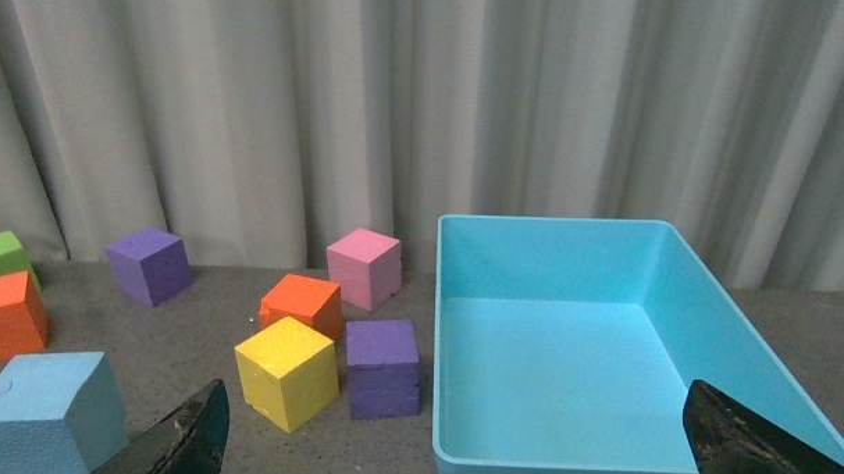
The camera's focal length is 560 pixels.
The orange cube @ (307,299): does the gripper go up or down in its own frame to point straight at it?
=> down
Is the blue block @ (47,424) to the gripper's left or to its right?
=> left
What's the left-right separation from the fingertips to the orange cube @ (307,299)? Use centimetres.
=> left by 9.6
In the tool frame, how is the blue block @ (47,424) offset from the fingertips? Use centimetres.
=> left by 21.8, then down by 17.3, then forward by 16.0
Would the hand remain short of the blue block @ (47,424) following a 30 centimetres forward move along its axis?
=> no
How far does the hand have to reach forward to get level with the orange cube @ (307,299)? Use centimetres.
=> 36.4
